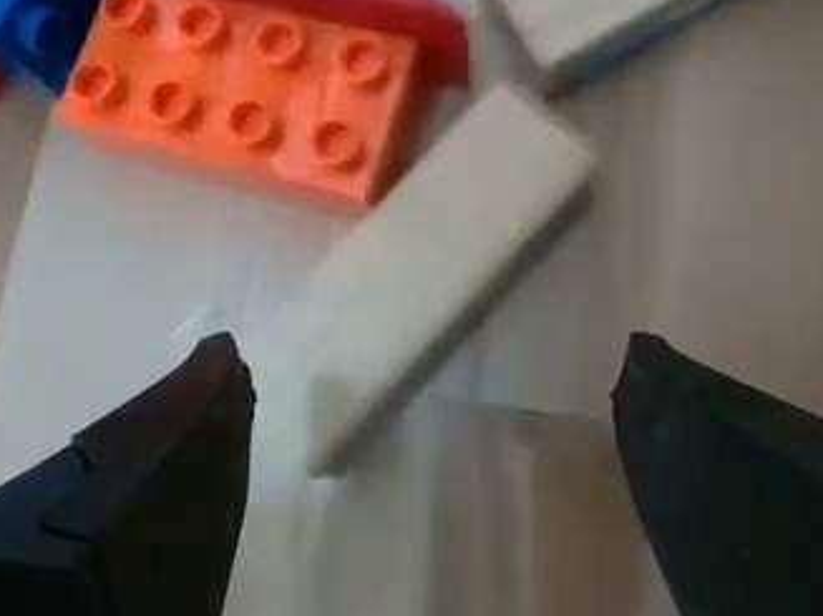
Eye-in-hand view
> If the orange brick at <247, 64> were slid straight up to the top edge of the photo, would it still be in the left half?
yes
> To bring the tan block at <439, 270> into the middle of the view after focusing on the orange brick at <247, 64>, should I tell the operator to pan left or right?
right
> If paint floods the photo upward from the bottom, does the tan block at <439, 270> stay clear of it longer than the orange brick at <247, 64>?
no
